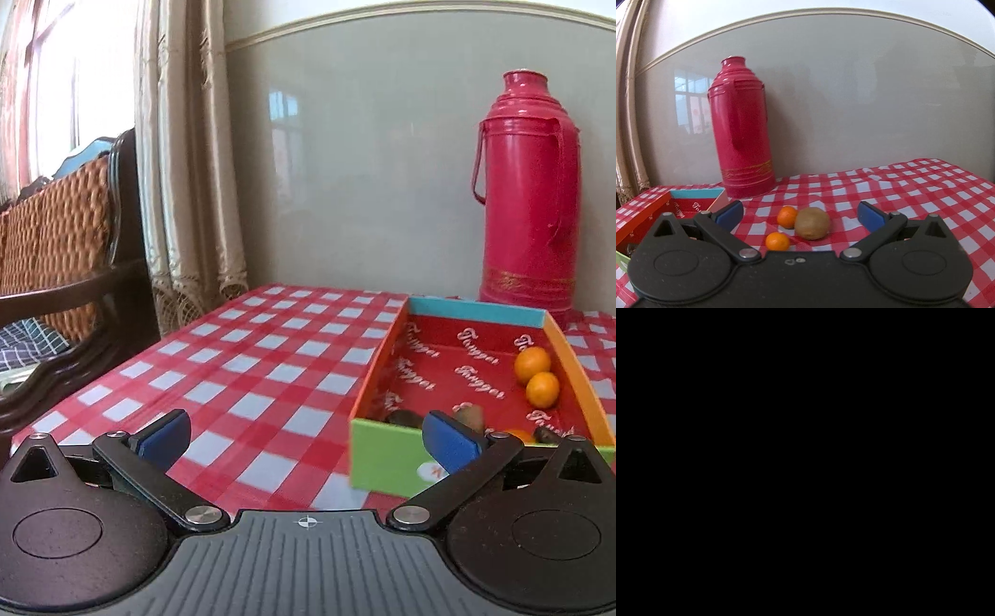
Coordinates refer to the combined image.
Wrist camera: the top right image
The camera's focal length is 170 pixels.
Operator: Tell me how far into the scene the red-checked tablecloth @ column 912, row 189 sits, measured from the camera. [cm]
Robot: 33.3cm
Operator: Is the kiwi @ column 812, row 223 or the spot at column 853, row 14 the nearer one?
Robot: the kiwi @ column 812, row 223
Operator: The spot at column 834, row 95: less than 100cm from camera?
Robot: yes
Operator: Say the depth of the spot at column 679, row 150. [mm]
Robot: 548mm
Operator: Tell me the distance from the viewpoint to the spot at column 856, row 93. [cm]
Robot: 48.7cm
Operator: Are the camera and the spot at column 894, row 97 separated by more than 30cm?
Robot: yes
